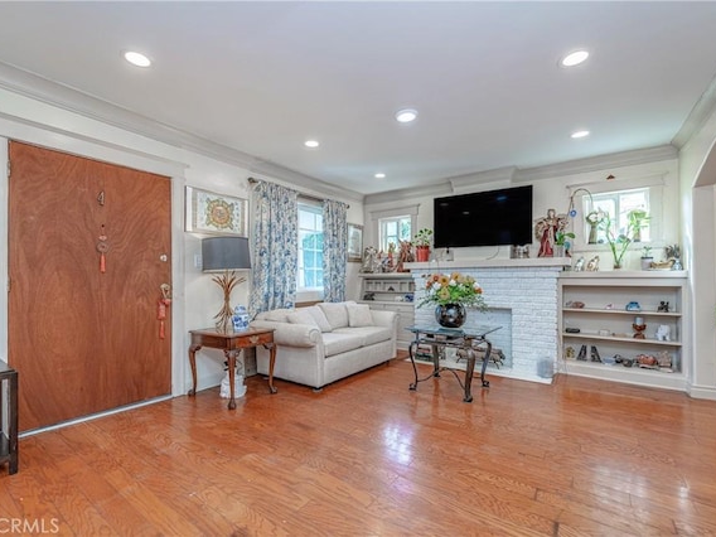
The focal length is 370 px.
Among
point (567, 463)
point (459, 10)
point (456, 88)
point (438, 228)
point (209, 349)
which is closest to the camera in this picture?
point (459, 10)

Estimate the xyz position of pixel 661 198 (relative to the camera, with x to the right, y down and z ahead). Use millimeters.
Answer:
(3333, -770, 4141)

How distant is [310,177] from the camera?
4968 millimetres

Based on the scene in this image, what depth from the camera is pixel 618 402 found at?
11.0 feet

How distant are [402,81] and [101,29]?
71.8 inches

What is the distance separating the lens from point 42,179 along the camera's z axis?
2587 mm

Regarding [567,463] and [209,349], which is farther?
[209,349]

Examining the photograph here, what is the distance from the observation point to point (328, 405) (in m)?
3.23

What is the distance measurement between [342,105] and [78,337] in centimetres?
273

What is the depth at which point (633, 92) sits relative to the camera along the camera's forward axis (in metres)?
2.80

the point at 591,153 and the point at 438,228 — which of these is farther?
the point at 438,228

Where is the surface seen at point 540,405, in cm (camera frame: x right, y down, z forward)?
(160, 121, 328)

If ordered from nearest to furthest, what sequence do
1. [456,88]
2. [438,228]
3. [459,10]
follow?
1. [459,10]
2. [456,88]
3. [438,228]

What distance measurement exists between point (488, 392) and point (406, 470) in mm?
1814

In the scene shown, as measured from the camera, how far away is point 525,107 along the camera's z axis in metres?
3.01

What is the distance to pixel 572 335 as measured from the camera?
169 inches

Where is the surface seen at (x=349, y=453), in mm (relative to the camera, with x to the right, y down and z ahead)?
(-56, 1184, 2351)

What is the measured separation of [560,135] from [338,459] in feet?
11.5

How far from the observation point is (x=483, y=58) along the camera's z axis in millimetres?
2307

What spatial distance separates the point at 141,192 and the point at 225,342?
150 cm

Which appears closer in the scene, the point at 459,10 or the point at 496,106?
the point at 459,10

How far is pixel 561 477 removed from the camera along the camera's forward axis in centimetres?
210

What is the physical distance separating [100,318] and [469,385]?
3.20 metres
